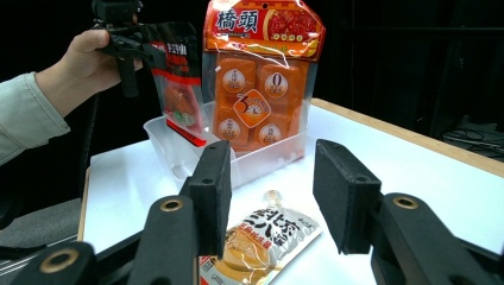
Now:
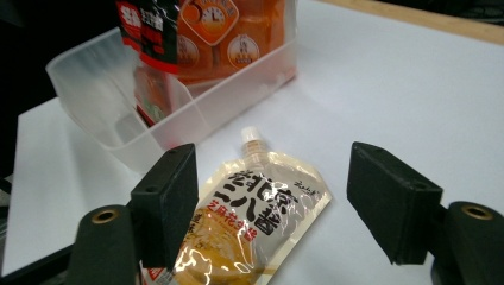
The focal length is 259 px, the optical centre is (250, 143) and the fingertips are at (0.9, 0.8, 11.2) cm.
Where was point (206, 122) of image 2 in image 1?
[240, 177]
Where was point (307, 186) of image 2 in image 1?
[306, 222]
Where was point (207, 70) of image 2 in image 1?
[243, 143]
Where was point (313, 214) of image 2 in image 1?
[308, 239]
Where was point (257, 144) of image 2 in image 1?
[275, 193]
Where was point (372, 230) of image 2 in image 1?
[328, 222]
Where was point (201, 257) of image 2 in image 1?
[233, 254]
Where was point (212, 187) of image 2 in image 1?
[242, 217]
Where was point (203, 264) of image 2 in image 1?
[234, 259]
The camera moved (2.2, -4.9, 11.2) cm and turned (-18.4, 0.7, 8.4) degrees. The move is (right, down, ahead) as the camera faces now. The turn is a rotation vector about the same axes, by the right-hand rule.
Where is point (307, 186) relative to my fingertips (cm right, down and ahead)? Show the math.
Match in image 1: (306, 222)
Lens distortion: small
Corrected for the turn = (306, 222) rotated by (18.4, -0.7, -8.4) degrees = (305, 128)
Disparity in y = 128 − 186 = -58 px
Pixels from centre = 128 − 143 = -15 px
Depth = (focal length × move down − pixels from centre × move ahead) / disparity = (259 × (-4.9) − (-15) × 11.2) / (-58) = (-1269.1 − (-168)) / (-58) = -1101.1 / (-58) = 19.0 cm
Right of the camera = (x − centre x) × depth / focal length = (307 − 250) × 19.0 / 259 = 4.2 cm
Down from the camera = (y − centre y) × depth / focal length = (186 − 143) × 19.0 / 259 = 3.2 cm
From the fingertips = (right, down, depth) − fingertips = (4.2, 3.2, 19.0) − (0.9, 0.8, 11.2) = (3.3, 2.4, 7.8) cm
Between the fingers? no
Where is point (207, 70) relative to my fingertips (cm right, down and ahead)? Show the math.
Match in image 1: (243, 143)
Lens distortion: small
Corrected for the turn = (243, 143) rotated by (18.4, -0.7, -8.4) degrees = (233, 58)
Disparity in x = 233 − 207 = 26 px
Pixels from centre = 233 − 250 = -17 px
Depth = (focal length × move right − pixels from centre × move ahead) / disparity = (259 × 2.2 − (-17) × 11.2) / 26 = (569.8 − (-190.4)) / 26 = 760.2 / 26 = 29.2 cm
Right of the camera = (x − centre x) × depth / focal length = (207 − 250) × 29.2 / 259 = -4.8 cm
Down from the camera = (y − centre y) × depth / focal length = (70 − 143) × 29.2 / 259 = -8.2 cm
From the fingertips = (right, down, depth) − fingertips = (-4.8, -8.2, 29.2) − (0.9, 0.8, 11.2) = (-5.7, -9.0, 18.0) cm
Between the fingers? no
